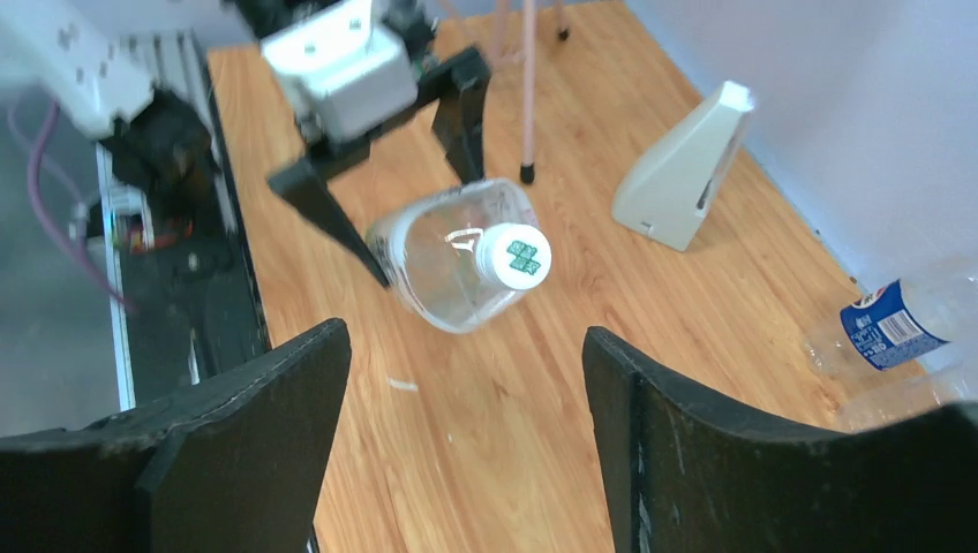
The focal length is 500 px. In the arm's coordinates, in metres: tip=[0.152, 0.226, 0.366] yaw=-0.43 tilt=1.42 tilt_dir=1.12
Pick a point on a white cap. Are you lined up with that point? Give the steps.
White cap: at (511, 247)
Going straight down, the gripper lands at: (420, 490)
Gap right in the image ≈ 0.025 m
Gap up in the image ≈ 0.061 m
Image right, in the arm's axes = (cos(yaw), sin(yaw)) = (cos(-0.43), sin(-0.43)) = (0.909, -0.417)
Image up, in the arm's axes = (-sin(yaw), cos(yaw)) = (0.417, 0.909)
Move = gap right * image right + gap up * image up = 0.025 * (0.909, -0.417) + 0.061 * (0.417, 0.909) = (0.048, 0.045) m
Goal = tip + move = (0.152, 0.226) + (0.048, 0.045) = (0.200, 0.271) m
Length of the move = sqrt(0.048^2 + 0.045^2) = 0.066 m
Lined up (within 0.02 m)? 0.066 >= 0.02, so no
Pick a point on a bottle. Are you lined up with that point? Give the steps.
Bottle: at (459, 247)
Going straight down, the gripper lands at: (420, 490)
Gap right in the image ≈ 0.006 m
Gap up in the image ≈ 0.086 m
Image right, in the arm's axes = (cos(yaw), sin(yaw)) = (cos(-0.43), sin(-0.43)) = (0.909, -0.417)
Image up, in the arm's axes = (-sin(yaw), cos(yaw)) = (0.417, 0.909)
Move = gap right * image right + gap up * image up = 0.006 * (0.909, -0.417) + 0.086 * (0.417, 0.909) = (0.041, 0.076) m
Goal = tip + move = (0.152, 0.226) + (0.041, 0.076) = (0.193, 0.302) m
Length of the move = sqrt(0.041^2 + 0.076^2) = 0.086 m
Lined up (within 0.02 m)? 0.086 >= 0.02, so no
